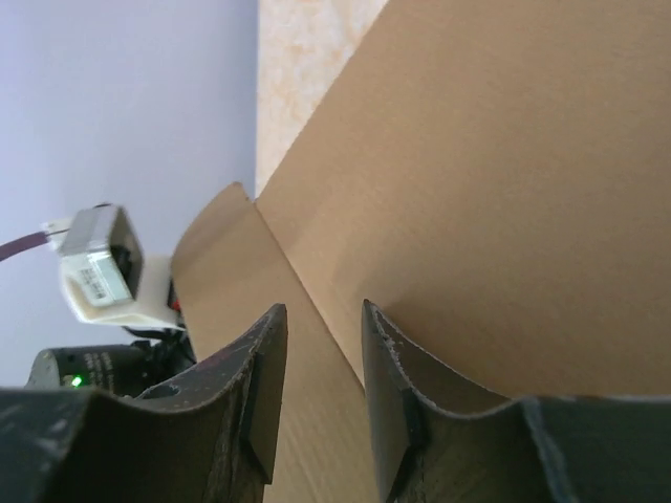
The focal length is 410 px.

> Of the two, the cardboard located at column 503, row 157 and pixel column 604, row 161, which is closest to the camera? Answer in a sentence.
Pixel column 604, row 161 is the nearer one.
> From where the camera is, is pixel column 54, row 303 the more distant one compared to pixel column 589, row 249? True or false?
true
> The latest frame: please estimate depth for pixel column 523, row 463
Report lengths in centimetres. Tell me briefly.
Roughly 3.5 cm.
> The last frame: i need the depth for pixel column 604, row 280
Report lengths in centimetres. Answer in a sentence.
The depth is 9.8 cm.
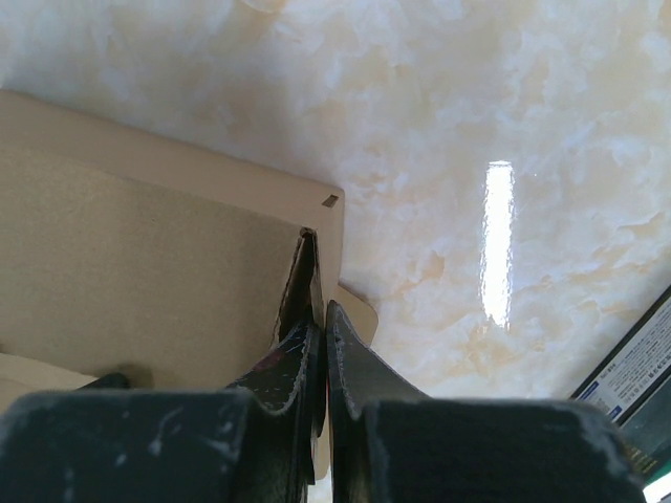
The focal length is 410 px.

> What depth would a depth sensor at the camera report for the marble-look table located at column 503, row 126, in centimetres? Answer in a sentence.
I'd say 26.5 cm.
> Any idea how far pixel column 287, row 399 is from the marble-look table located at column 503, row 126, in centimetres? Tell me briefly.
Close to 25.3 cm.
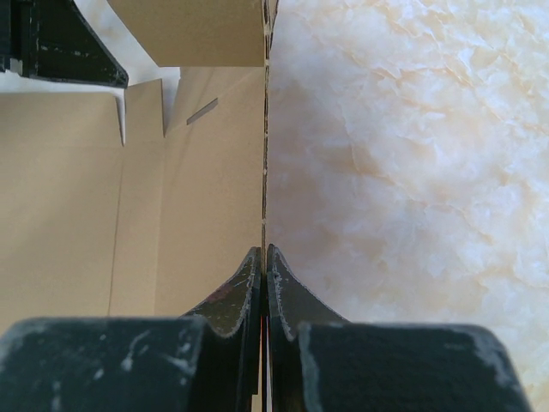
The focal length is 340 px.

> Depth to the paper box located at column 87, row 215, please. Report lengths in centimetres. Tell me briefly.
Roughly 33.7 cm from the viewpoint.
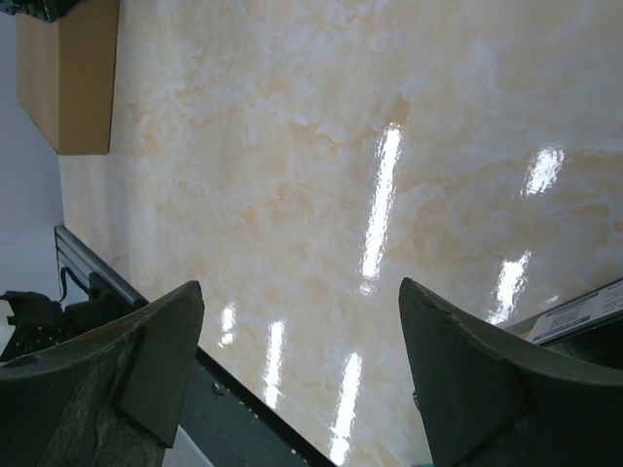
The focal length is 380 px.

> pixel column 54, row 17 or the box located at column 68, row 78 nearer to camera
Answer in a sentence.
The nearer one is pixel column 54, row 17.
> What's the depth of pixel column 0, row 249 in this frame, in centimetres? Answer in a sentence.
It's about 71.0 cm away.
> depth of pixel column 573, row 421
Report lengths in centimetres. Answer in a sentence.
The camera is 5.4 cm from pixel column 573, row 421.
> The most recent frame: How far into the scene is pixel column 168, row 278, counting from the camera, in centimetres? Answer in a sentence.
It's 46.2 cm away.
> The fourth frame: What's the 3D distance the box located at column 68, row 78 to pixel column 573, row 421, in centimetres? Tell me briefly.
55.1 cm
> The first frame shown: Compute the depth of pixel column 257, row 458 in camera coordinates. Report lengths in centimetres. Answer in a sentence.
It's roughly 8.4 cm from the lens.
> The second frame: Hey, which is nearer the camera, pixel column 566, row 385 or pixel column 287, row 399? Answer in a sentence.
It's pixel column 287, row 399.
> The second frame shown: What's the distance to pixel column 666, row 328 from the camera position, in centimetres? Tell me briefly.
Depth: 26.3 cm.
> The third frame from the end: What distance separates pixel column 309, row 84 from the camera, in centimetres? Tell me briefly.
Maybe 27.1 cm.
